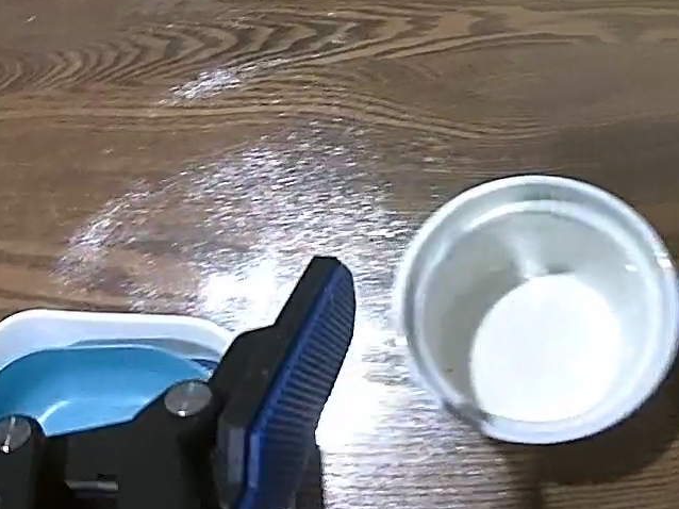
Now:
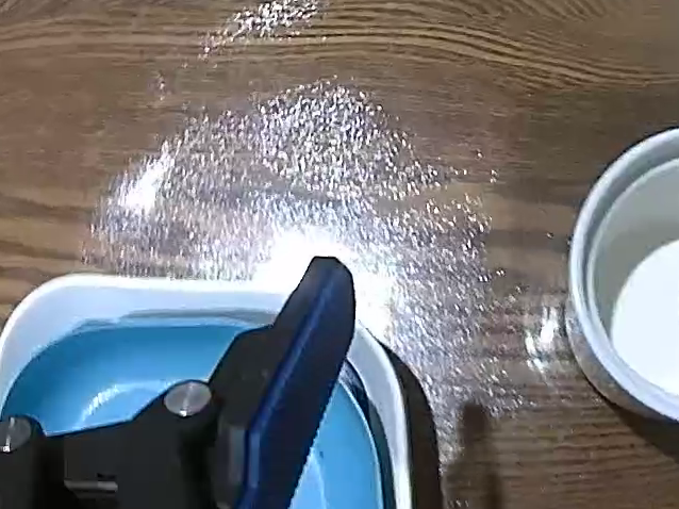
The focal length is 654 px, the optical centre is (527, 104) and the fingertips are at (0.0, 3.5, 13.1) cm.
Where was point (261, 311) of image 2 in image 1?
[188, 342]
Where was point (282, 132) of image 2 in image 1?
[205, 191]
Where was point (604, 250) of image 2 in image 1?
[466, 291]
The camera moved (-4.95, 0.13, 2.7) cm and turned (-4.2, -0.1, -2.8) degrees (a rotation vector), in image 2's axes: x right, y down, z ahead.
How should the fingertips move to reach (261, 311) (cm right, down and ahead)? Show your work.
In image 1: (188, 342)
Lens distortion: too large to triangulate
Depth ≈ 17.5 cm
Right of the camera ≈ -7.9 cm
Down from the camera ≈ 6.1 cm
Offset = (right, down, depth) - fingertips = (-7.9, 6.1, 17.5) - (0.0, 3.5, 13.1) = (-7.9, 2.6, 4.4) cm
Is that point where the fingertips would close? no
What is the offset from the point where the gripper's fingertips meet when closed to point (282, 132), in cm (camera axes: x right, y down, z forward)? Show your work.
In image 1: (205, 191)
Lens distortion: too large to triangulate
Depth ≈ 23.5 cm
Right of the camera ≈ -9.2 cm
Down from the camera ≈ 1.1 cm
Offset = (right, down, depth) - fingertips = (-9.2, 1.1, 23.5) - (0.0, 3.5, 13.1) = (-9.2, -2.4, 10.4) cm
Is that point where the fingertips would close? no
